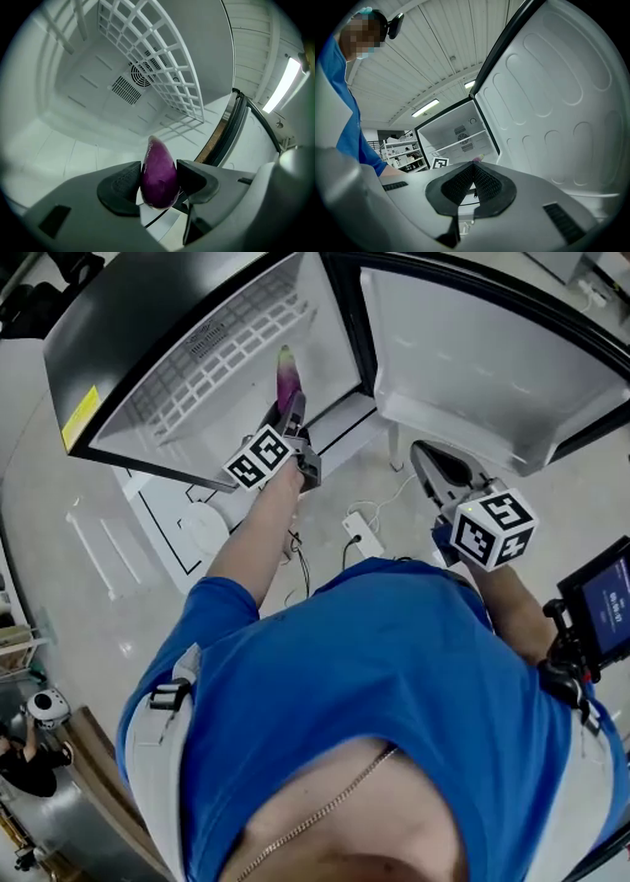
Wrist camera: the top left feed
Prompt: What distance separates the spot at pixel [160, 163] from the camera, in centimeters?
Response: approximately 7.9 cm

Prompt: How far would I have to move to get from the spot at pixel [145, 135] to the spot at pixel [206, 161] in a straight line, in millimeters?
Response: approximately 246 mm

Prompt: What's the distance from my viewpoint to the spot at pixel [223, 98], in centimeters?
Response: approximately 20.4 cm

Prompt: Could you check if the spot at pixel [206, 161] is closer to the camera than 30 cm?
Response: yes

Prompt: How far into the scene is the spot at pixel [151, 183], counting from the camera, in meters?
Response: approximately 0.064 m

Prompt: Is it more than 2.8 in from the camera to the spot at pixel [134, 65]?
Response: yes

